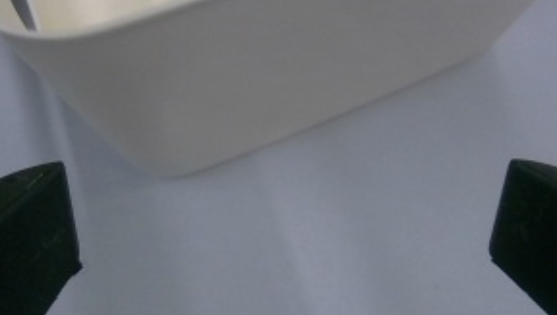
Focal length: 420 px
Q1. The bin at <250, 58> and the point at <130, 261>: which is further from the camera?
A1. the point at <130, 261>

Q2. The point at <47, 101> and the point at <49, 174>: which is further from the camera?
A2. the point at <47, 101>

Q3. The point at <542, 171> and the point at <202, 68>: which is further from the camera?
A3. the point at <202, 68>

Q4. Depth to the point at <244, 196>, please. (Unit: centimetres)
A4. approximately 24.2 centimetres

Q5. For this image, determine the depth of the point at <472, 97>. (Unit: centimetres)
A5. approximately 26.8 centimetres

